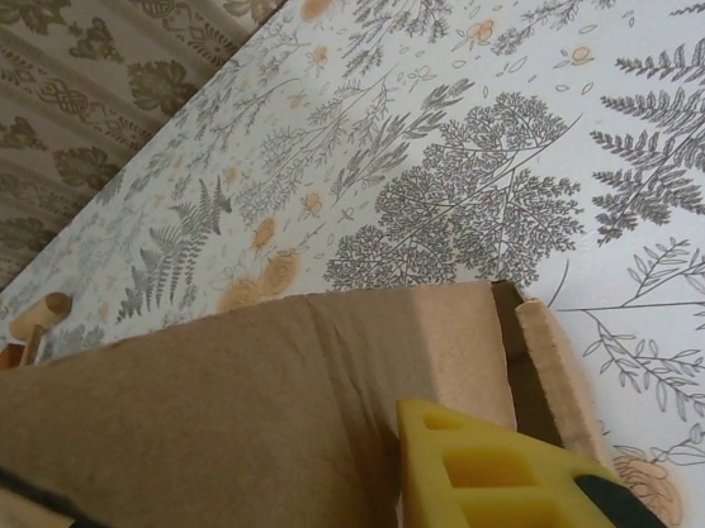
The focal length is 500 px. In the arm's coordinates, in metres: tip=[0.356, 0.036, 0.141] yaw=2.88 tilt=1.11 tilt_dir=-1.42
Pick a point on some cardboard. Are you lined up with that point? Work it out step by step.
Cardboard: at (242, 424)
Going straight down, the gripper lands at: (361, 426)
Gap right in the picture ≈ 0.001 m
Gap up in the picture ≈ -0.004 m
Picture right, in the arm's axes = (cos(yaw), sin(yaw)) = (cos(2.88), sin(2.88)) = (-0.966, 0.259)
Picture up, in the arm's axes = (-sin(yaw), cos(yaw)) = (-0.259, -0.966)
Move = gap right × picture right + gap up × picture up = 0.001 × (-0.966, 0.259) + (-0.004) × (-0.259, -0.966) = (0.000, 0.004) m
Target = tip + move = (0.356, 0.036) + (0.000, 0.004) = (0.356, 0.040) m
Distance to move = √(0.000² + 0.004²) = 0.004 m
Lined up (within 0.02 m)? 0.004 < 0.02, so yes
